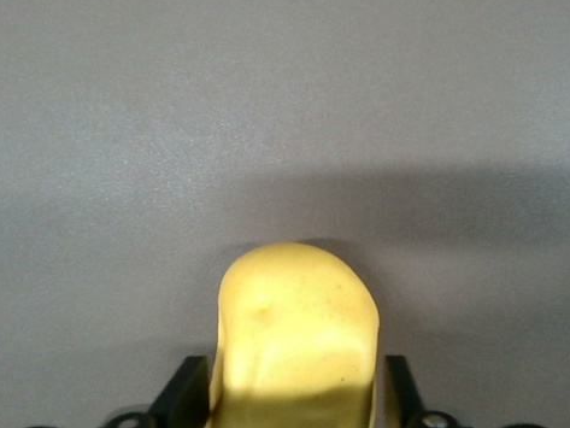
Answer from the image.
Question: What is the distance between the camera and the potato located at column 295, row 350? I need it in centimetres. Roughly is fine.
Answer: Approx. 13 centimetres.

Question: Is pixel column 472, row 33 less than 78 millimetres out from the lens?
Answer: No.

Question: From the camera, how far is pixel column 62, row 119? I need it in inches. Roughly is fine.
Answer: Approx. 7 inches.

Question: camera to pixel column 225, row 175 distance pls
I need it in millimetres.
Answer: Approx. 177 millimetres.

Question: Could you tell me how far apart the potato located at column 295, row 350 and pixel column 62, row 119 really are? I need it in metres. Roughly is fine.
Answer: Approx. 0.13 metres.

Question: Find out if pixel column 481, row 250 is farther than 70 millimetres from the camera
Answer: Yes.

